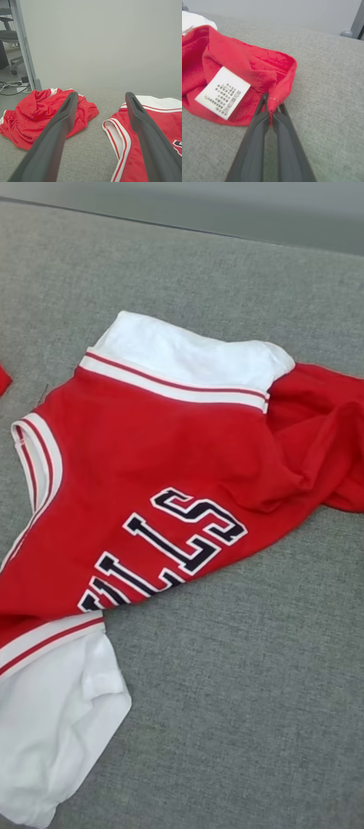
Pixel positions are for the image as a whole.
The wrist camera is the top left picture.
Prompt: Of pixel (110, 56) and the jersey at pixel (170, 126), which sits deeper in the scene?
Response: pixel (110, 56)

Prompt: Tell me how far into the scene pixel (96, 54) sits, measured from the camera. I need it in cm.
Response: 68.6 cm

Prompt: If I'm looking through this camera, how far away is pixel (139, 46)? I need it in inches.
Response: 23.3 in

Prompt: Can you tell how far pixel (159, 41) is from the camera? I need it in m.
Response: 0.551 m

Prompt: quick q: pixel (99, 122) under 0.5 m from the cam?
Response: yes

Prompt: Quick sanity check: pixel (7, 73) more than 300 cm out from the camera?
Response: no

